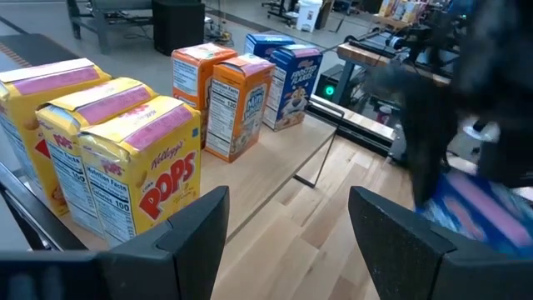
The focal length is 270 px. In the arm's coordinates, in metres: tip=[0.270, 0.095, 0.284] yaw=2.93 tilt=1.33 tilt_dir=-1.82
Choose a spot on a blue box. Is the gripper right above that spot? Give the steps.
Blue box: pixel (296, 58)
Spot straight below the gripper: below the image
Gap right in the image ≈ 0.030 m
Gap up in the image ≈ 0.301 m
Image right, in the arm's axes = (cos(yaw), sin(yaw)) = (cos(2.93), sin(2.93)) = (-0.978, 0.210)
Image up, in the arm's axes = (-sin(yaw), cos(yaw)) = (-0.210, -0.978)
Move = gap right * image right + gap up * image up = 0.030 * (-0.978, 0.210) + 0.301 * (-0.210, -0.978) = (-0.093, -0.288) m
New position = tip + move = (0.270, 0.095) + (-0.093, -0.288) = (0.177, -0.193) m
Distance to move = sqrt((-0.093)^2 + (-0.288)^2) = 0.303 m
Lined up (within 0.02 m)? 0.303 >= 0.02, so no
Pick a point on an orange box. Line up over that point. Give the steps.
Orange box: pixel (243, 73)
Spot straight below the gripper: below the image
Gap right in the image ≈ -0.035 m
Gap up in the image ≈ 0.200 m
Image right, in the arm's axes = (cos(yaw), sin(yaw)) = (cos(2.93), sin(2.93)) = (-0.978, 0.210)
Image up, in the arm's axes = (-sin(yaw), cos(yaw)) = (-0.210, -0.978)
Move = gap right * image right + gap up * image up = -0.035 * (-0.978, 0.210) + 0.200 * (-0.210, -0.978) = (-0.008, -0.203) m
New position = tip + move = (0.270, 0.095) + (-0.008, -0.203) = (0.262, -0.108) m
Distance to move = sqrt((-0.008)^2 + (-0.203)^2) = 0.203 m
Lined up already (within 0.02 m)? 0.203 >= 0.02, so no
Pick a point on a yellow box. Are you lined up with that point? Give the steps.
Yellow box: pixel (141, 147)
Spot straight below the gripper: below the image
Gap right in the image ≈ -0.085 m
Gap up in the image ≈ 0.057 m
Image right, in the arm's axes = (cos(yaw), sin(yaw)) = (cos(2.93), sin(2.93)) = (-0.978, 0.210)
Image up, in the arm's axes = (-sin(yaw), cos(yaw)) = (-0.210, -0.978)
Move = gap right * image right + gap up * image up = -0.085 * (-0.978, 0.210) + 0.057 * (-0.210, -0.978) = (0.071, -0.074) m
New position = tip + move = (0.270, 0.095) + (0.071, -0.074) = (0.341, 0.021) m
Distance to move = sqrt(0.071^2 + (-0.074)^2) = 0.103 m
Lined up (within 0.02 m)? 0.103 >= 0.02, so no
